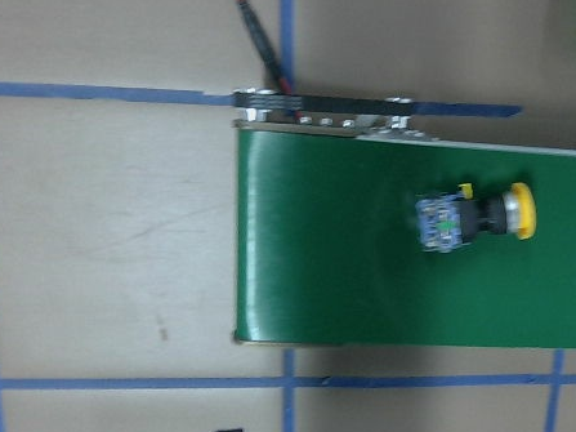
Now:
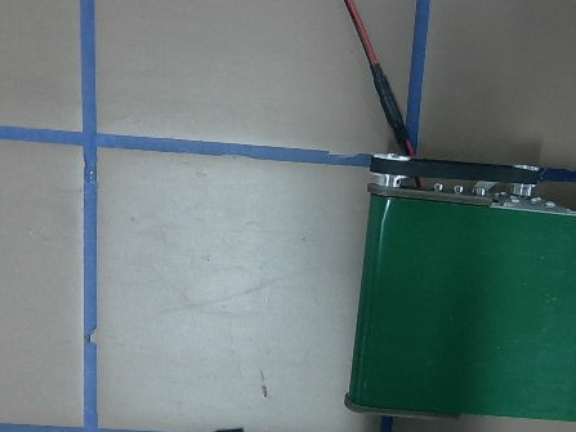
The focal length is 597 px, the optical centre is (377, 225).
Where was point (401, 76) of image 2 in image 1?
[271, 15]
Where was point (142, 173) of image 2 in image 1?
[14, 121]
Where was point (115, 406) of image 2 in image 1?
[13, 356]
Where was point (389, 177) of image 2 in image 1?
[254, 111]
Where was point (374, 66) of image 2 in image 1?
[241, 1]
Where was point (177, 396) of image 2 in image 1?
[74, 343]
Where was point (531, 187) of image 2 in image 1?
[406, 119]
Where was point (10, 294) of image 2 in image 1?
out of view
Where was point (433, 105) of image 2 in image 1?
[307, 40]
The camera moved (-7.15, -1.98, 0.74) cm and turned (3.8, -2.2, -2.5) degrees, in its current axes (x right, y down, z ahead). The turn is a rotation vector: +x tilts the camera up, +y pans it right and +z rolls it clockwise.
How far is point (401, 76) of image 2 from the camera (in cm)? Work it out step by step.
In image 1: (271, 15)
Lens distortion: small
Without the rotation = (271, 15) rotated by (-3.8, 2.2, 2.5) degrees = (305, 56)
Parallax in x = 305 − 401 = -96 px
Pixels from centre = 305 − 377 = -72 px
Depth = (focal length × move right − pixels from centre × move ahead) / parallax = (597 × (-7.15) − (-72) × 0.74) / (-96) = (-4268.55 − (-53.28)) / (-96) = -4215.27 / (-96) = 43.9 cm
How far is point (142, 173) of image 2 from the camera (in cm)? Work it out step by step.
In image 1: (14, 121)
Lens distortion: small
Without the rotation = (14, 121) rotated by (-3.8, 2.2, 2.5) degrees = (52, 149)
Parallax in x = 52 − 142 = -90 px
Pixels from centre = 52 − 377 = -325 px
Depth = (focal length × move right − pixels from centre × move ahead) / parallax = (597 × (-7.15) − (-325) × 0.74) / (-90) = (-4268.55 − (-240.5)) / (-90) = -4028.05 / (-90) = 44.8 cm
